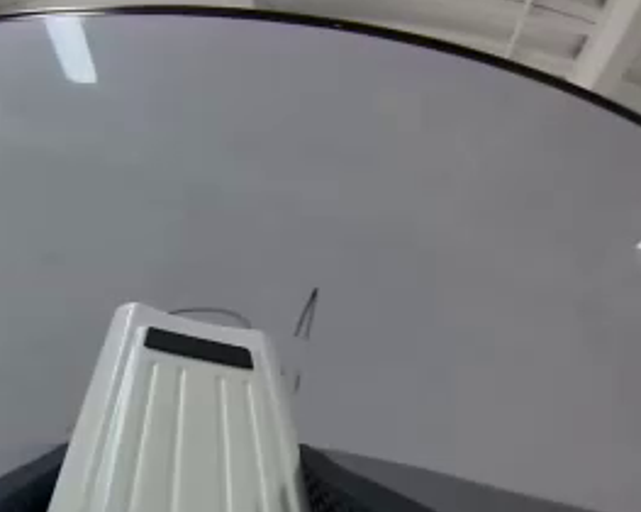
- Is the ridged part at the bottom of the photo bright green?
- No, the ridged part is white.
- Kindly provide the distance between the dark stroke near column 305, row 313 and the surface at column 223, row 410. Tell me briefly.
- I'd say 14.6 centimeters.
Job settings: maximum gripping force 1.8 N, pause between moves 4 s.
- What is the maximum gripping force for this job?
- The maximum gripping force is 1.8 N.
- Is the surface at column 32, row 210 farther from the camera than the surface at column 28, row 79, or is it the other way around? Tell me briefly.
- The surface at column 28, row 79 lies farther out.
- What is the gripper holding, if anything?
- Nothing that can be seen
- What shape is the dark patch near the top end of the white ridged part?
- It is a narrow rectangle.
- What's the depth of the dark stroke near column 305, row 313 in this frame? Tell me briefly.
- Its depth is about 23.5 centimeters.
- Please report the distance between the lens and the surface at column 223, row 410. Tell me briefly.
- Estimated at 9.0 centimeters.
